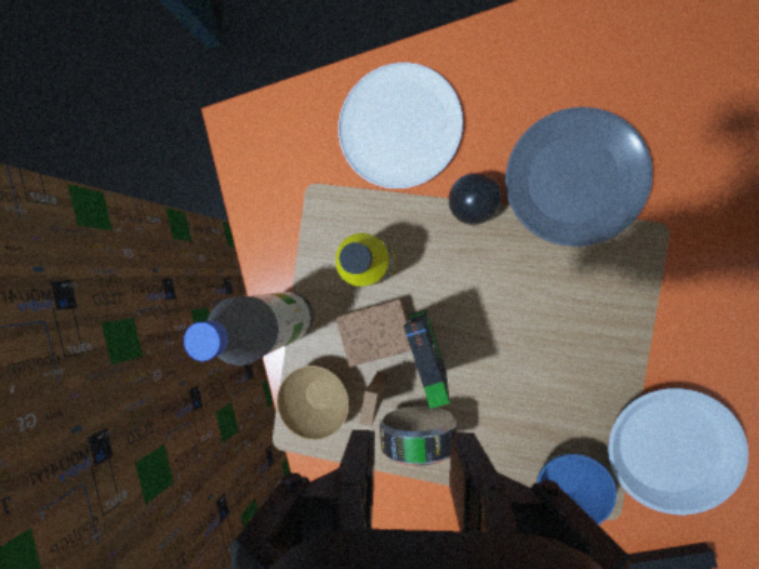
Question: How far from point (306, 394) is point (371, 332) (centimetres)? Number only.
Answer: 12.2

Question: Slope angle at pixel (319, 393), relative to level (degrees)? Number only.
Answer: 0

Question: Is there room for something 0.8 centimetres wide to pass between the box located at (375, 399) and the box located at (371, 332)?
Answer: Yes.

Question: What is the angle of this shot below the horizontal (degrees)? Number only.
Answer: 82

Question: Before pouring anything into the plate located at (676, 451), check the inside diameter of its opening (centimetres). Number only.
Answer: 12.7

